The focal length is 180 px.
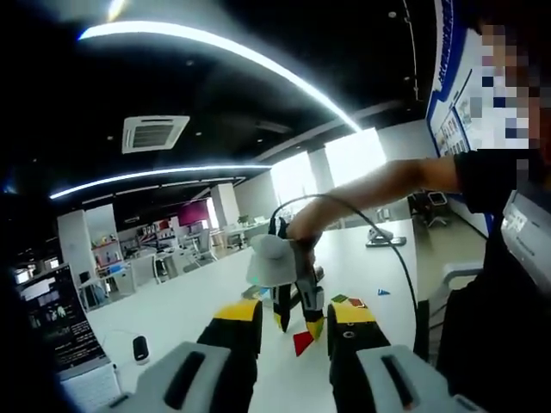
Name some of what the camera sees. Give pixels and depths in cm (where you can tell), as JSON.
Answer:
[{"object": "red triangle", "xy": [301, 342], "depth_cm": 27.3}, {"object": "cable", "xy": [379, 232]}]

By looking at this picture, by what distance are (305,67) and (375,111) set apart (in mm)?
1904

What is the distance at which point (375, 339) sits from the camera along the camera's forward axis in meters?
0.069

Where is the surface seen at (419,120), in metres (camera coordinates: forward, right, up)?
(2.863, 3.033, 2.309)

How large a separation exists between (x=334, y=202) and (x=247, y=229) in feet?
14.920

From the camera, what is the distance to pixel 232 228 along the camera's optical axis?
4.922 metres

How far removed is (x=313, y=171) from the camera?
14.842 feet

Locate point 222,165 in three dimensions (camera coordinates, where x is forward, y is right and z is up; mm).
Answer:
(4134, -1604, 1351)

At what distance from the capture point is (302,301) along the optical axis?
10.95 inches

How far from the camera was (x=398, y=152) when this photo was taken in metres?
3.304

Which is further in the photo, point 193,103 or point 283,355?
point 193,103

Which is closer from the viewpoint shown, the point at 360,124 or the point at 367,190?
the point at 367,190

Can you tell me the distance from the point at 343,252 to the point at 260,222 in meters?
4.264

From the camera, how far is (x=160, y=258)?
8.342ft

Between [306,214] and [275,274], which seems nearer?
[275,274]

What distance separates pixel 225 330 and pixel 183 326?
462mm

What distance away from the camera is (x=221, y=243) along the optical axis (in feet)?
15.867

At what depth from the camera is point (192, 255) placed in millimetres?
2739
